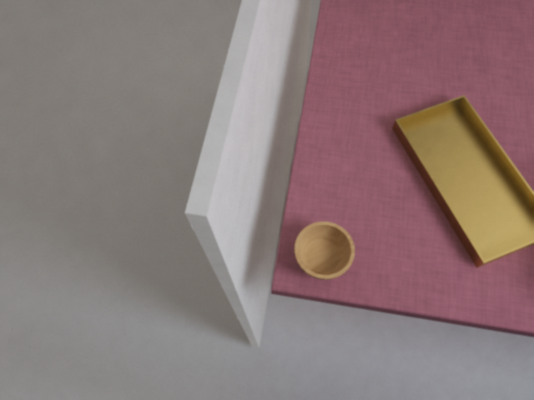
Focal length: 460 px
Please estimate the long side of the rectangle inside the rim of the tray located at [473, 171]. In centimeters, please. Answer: 25.5
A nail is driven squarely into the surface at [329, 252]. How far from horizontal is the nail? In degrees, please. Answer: 90
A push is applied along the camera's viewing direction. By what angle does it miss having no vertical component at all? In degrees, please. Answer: 65
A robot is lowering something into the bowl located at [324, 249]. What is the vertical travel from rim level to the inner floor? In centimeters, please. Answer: 3.2
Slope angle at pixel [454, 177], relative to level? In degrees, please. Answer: 0
